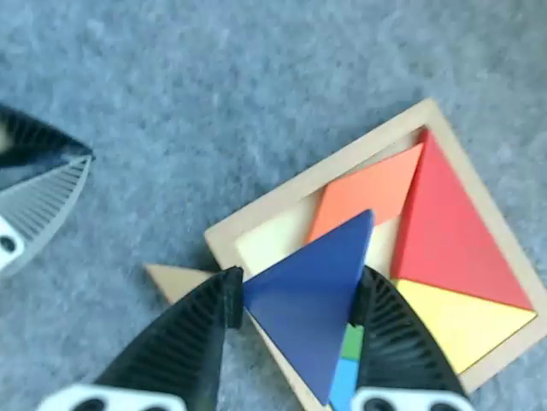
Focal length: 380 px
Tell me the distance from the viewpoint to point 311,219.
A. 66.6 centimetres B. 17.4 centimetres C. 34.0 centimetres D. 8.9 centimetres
B.

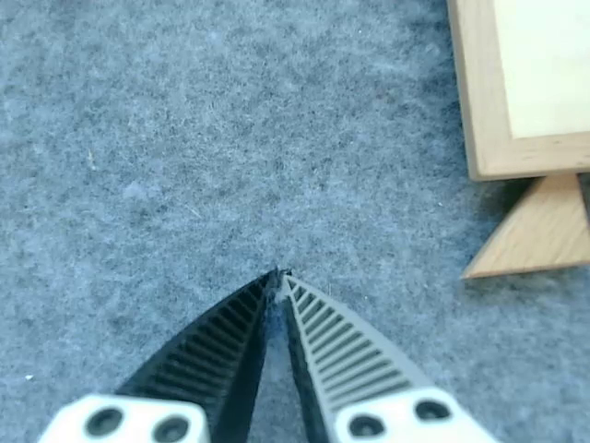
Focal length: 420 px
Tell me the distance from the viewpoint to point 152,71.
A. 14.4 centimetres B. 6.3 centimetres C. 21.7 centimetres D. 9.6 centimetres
A.

